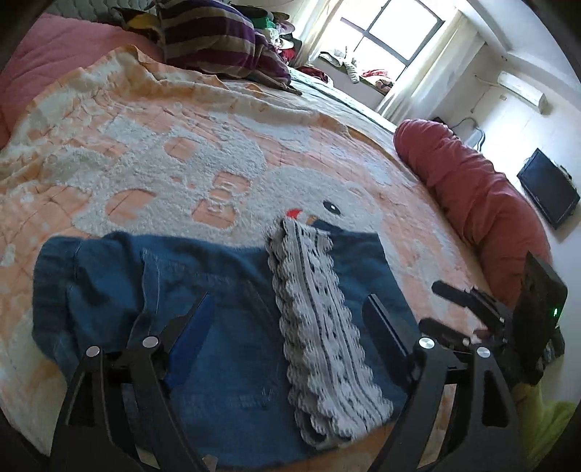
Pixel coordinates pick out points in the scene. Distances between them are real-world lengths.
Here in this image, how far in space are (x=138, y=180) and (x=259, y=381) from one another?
0.237 meters

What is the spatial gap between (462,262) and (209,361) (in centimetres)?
64.0

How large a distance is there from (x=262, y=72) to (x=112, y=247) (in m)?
0.762

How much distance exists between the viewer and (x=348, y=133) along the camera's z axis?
0.615 m

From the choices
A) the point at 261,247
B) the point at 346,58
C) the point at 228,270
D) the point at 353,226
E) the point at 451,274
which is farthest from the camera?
the point at 346,58

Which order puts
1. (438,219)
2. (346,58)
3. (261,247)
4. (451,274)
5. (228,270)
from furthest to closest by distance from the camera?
(346,58), (438,219), (451,274), (261,247), (228,270)

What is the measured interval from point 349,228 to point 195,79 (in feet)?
1.533

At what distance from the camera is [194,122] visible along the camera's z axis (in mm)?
326

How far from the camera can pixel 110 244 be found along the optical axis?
109 millimetres

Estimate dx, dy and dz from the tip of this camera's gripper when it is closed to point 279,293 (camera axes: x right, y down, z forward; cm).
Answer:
(-0.7, 1.0, 4.7)

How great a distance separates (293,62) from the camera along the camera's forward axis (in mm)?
1873

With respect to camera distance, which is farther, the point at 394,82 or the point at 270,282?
the point at 394,82

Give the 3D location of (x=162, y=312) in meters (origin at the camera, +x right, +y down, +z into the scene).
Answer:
(-0.080, 0.046, 0.120)

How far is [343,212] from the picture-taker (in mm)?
344

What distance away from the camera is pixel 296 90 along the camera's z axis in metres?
0.724

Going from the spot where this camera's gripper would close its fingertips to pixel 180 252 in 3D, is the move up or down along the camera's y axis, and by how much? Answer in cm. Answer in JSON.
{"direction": "up", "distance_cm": 2.4}

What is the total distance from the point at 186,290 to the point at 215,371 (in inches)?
2.48

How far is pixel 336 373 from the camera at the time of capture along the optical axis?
0.142m

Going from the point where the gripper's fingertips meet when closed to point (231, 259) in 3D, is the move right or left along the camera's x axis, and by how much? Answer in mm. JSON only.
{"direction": "left", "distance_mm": 47}

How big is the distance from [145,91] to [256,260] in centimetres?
42.3

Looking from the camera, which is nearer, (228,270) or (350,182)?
(228,270)

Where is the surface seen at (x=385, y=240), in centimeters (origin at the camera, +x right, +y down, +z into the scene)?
(16.6, 0.2, 35.8)

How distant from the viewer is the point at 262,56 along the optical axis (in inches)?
22.25

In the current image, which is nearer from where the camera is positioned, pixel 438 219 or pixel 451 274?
pixel 451 274

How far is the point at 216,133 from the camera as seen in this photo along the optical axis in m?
0.333

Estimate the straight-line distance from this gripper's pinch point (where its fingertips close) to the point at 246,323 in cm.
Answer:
5.3

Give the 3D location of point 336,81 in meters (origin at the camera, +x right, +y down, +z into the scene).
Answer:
(0.589, -1.913, 2.170)
